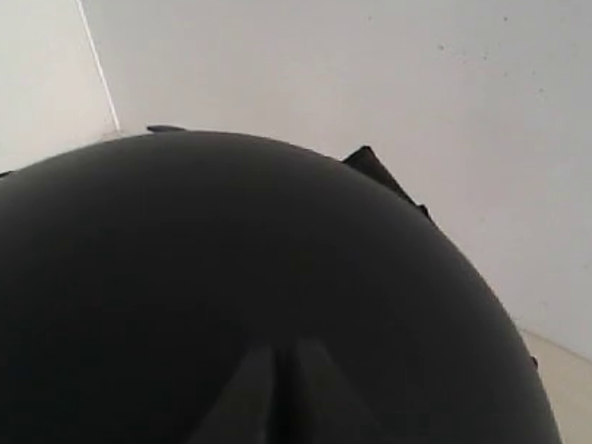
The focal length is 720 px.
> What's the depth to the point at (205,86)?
87.9 cm or so.
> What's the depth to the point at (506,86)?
57.4 cm or so.
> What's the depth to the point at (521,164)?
60.5 cm or so.
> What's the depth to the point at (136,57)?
95.7 cm or so.
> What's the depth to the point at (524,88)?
56.3 cm or so.
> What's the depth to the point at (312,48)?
71.0 cm or so.
